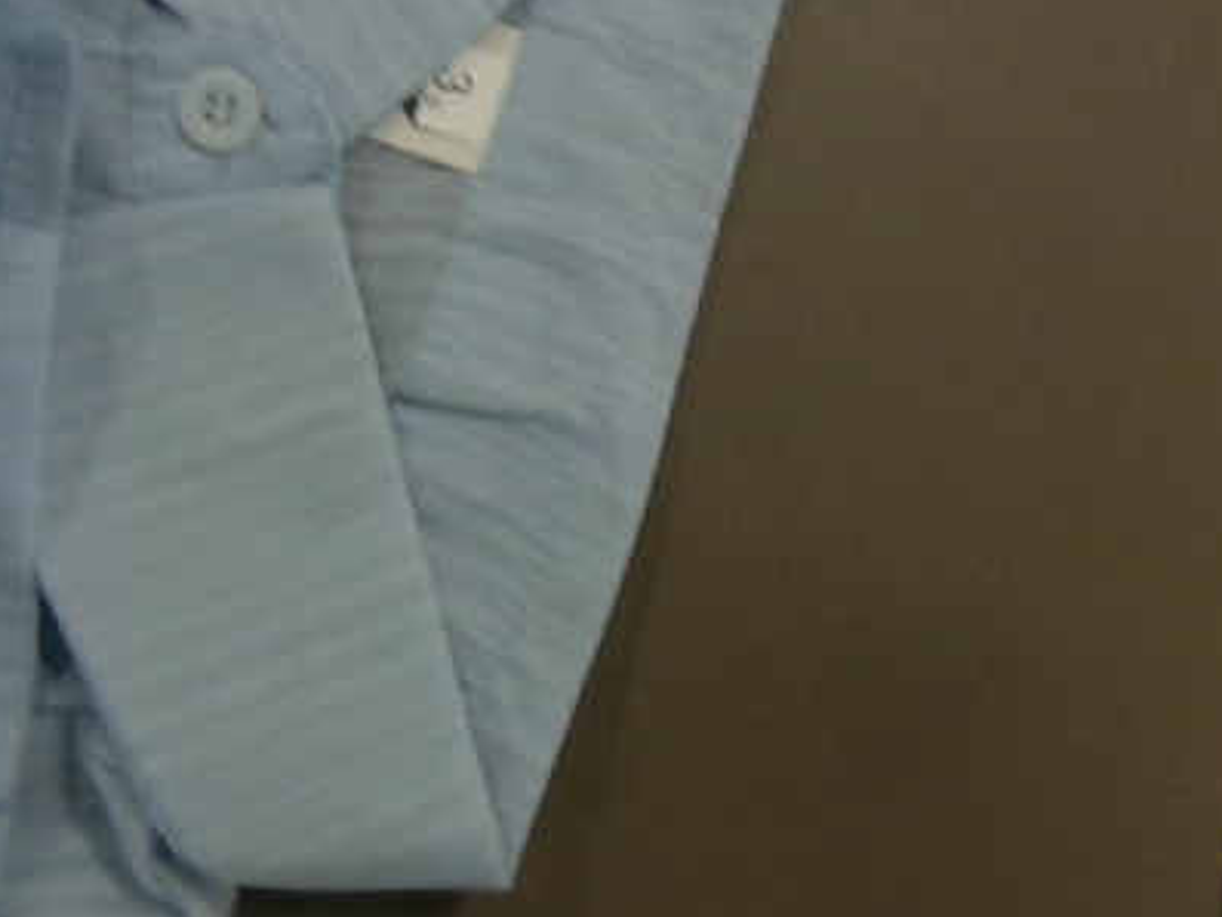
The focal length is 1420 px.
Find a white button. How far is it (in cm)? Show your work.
Location: (217, 100)
Edge pixels: (220, 66), (220, 152)
Span in the image = 152 − 66 = 86 px
Physical span ≈ 1.3 cm
Distance from the camera = focal length × physical span ÷ span in the image = 1420 × 1.3 ÷ 86 = 21.5 cm
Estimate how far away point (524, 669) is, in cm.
21.3
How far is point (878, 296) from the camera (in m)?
0.242
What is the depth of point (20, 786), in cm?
19.7
